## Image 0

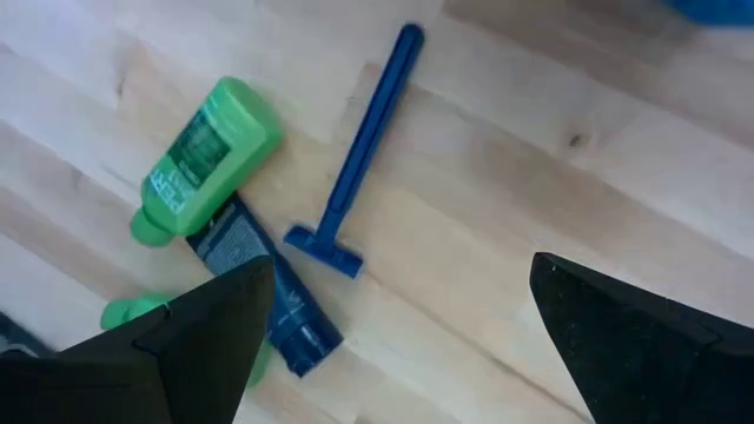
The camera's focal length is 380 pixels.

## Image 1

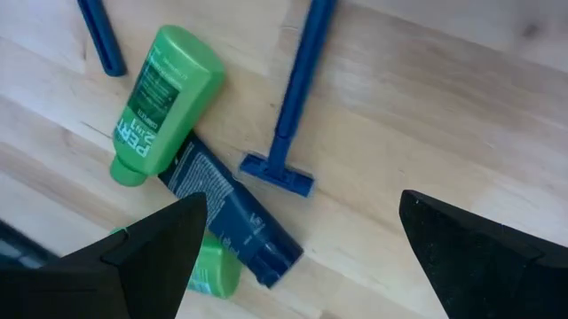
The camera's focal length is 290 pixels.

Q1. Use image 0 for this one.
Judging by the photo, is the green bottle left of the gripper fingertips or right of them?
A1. Left

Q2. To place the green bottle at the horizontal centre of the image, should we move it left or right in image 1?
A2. Right

